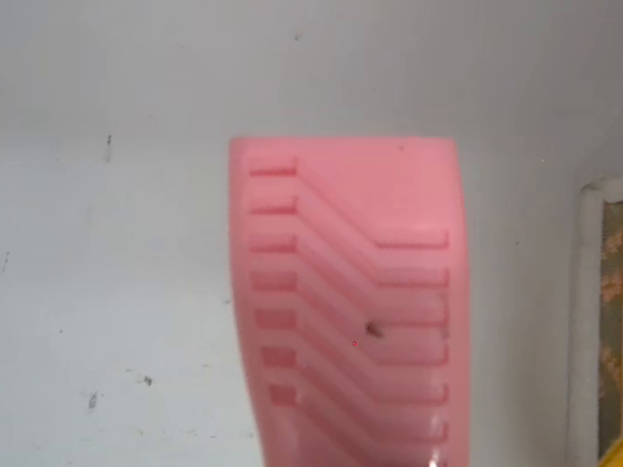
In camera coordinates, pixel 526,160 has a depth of 32.6cm.
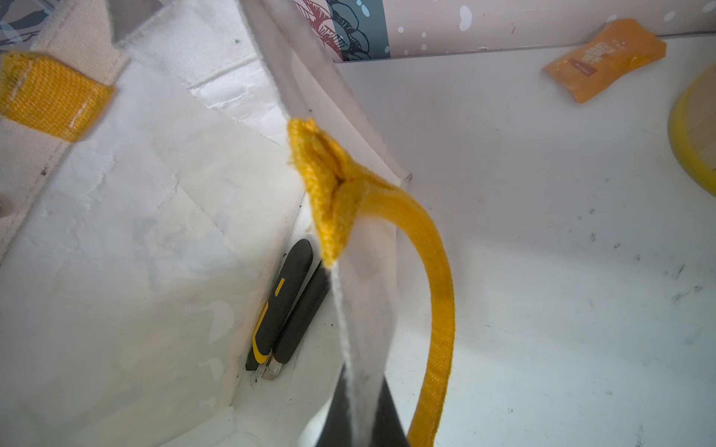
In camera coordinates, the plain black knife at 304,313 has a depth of 27.9cm.
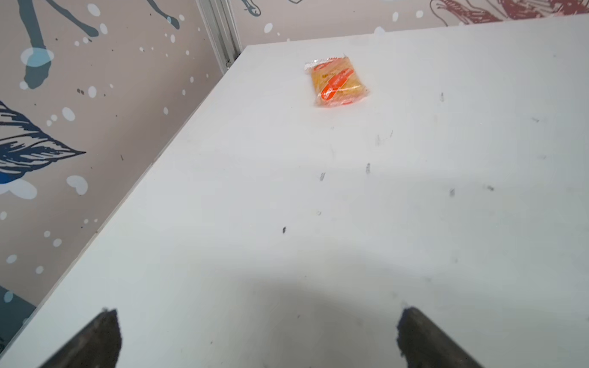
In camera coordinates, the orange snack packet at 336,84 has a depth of 32.5cm.
